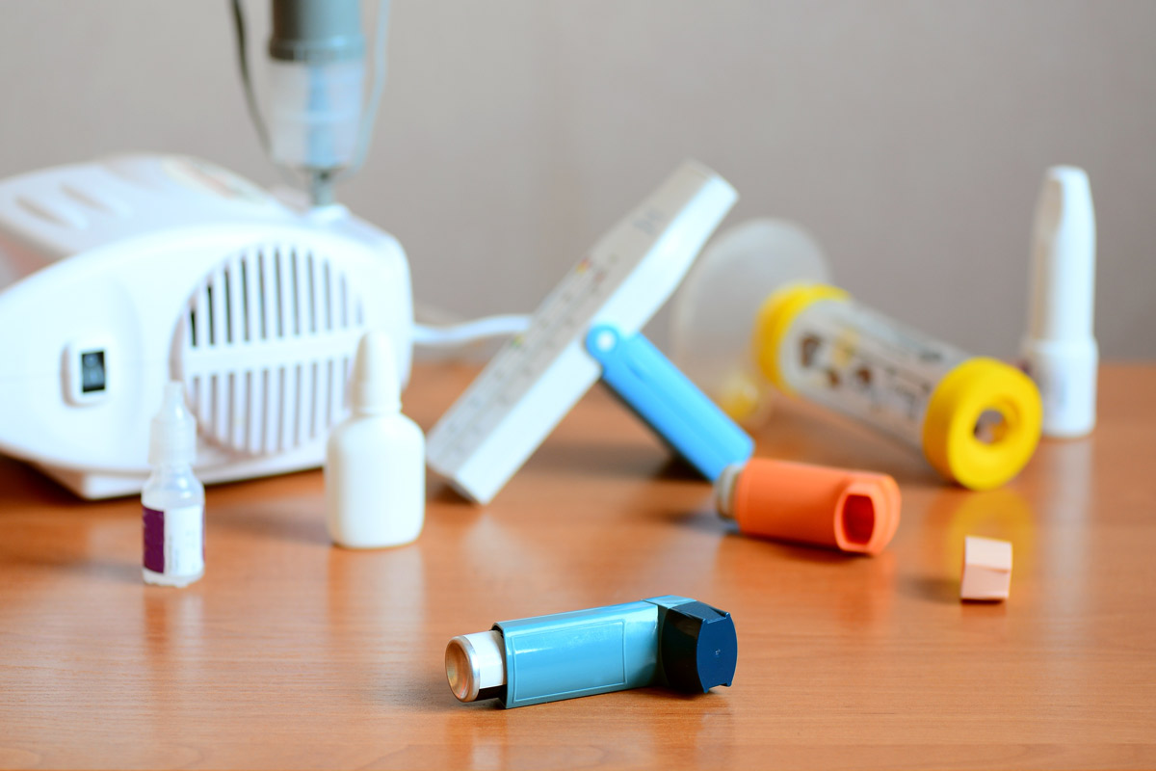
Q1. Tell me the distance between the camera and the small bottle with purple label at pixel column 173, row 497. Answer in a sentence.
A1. It's about 650 mm away.

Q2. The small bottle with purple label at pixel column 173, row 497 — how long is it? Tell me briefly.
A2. Somewhere around 72 mm.

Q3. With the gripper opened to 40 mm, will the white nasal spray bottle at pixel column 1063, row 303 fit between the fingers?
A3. yes

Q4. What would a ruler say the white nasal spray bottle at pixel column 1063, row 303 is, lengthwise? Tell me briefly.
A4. About 119 mm, I think.

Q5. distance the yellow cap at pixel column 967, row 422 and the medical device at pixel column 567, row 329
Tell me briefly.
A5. approx 167 mm

